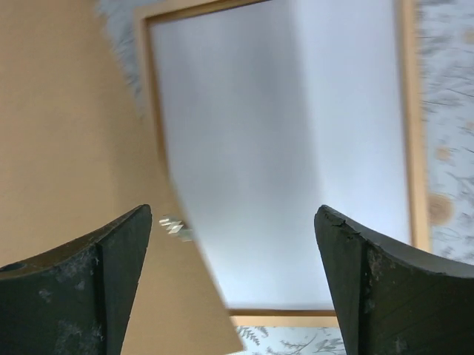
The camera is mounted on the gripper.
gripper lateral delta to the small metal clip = Left: 3.4 centimeters
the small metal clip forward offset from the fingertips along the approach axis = 0.9 centimeters
